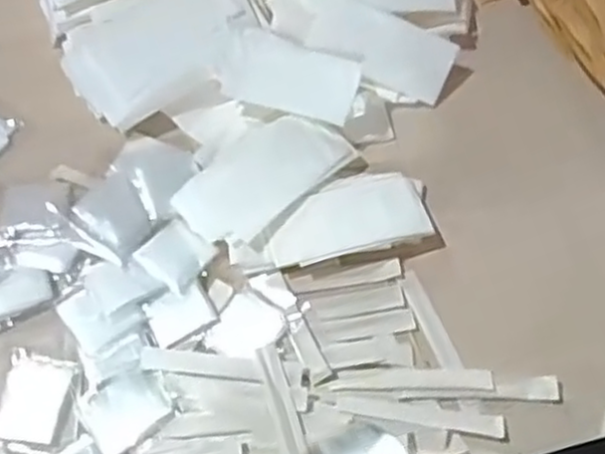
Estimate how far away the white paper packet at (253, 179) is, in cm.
46.4
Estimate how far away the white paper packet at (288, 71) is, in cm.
47.8
